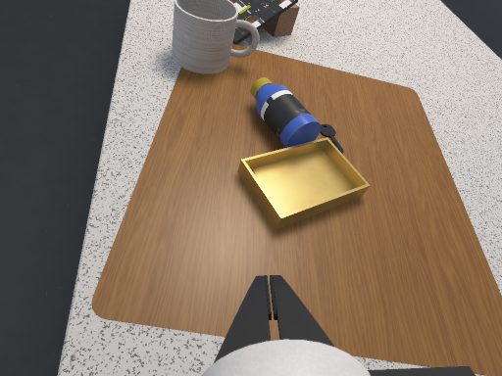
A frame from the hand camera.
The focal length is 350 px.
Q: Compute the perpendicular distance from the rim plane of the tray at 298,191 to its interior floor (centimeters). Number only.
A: 1.8
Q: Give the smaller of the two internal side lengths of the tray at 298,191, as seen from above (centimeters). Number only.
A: 7.6
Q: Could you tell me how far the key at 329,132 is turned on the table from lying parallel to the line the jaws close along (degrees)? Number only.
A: 70
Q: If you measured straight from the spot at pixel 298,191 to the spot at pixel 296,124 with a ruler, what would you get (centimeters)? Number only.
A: 7.7
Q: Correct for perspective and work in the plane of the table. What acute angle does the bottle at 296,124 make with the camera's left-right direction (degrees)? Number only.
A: 59
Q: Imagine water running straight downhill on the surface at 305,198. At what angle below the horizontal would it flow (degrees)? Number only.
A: 0
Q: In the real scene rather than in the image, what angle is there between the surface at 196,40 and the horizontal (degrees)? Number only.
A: 90
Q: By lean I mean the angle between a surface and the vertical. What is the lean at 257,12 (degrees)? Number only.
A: 60
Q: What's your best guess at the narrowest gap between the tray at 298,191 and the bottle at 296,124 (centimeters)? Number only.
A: 0.5
